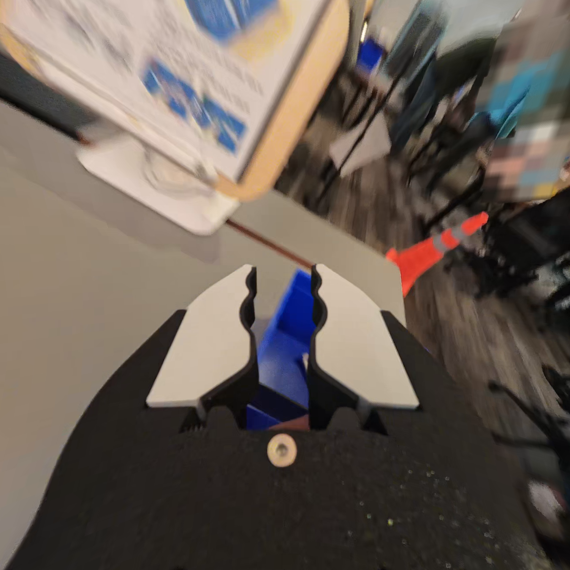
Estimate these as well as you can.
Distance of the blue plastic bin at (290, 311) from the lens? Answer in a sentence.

The z-distance from the camera to the blue plastic bin at (290, 311) is 34.6cm.

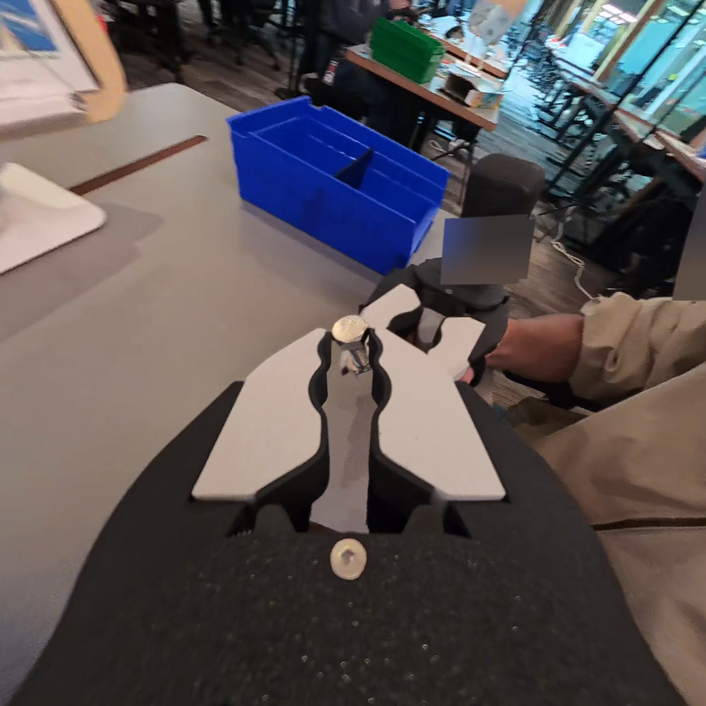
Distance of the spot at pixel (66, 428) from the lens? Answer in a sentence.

The z-distance from the camera to the spot at pixel (66, 428) is 23.3cm.

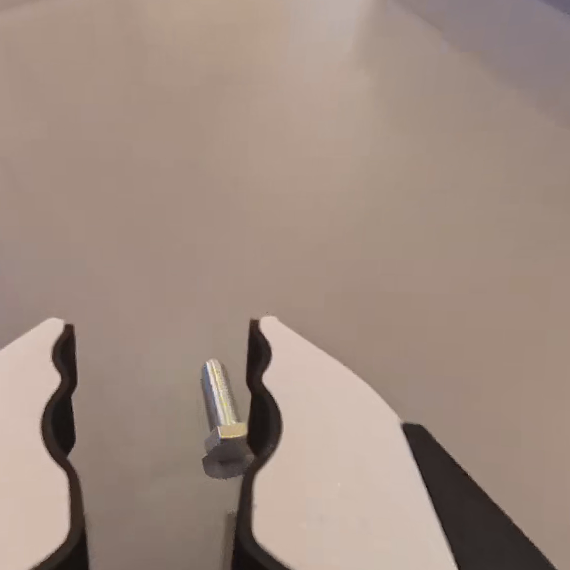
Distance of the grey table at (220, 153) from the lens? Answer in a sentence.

The z-distance from the camera to the grey table at (220, 153) is 29.1cm.

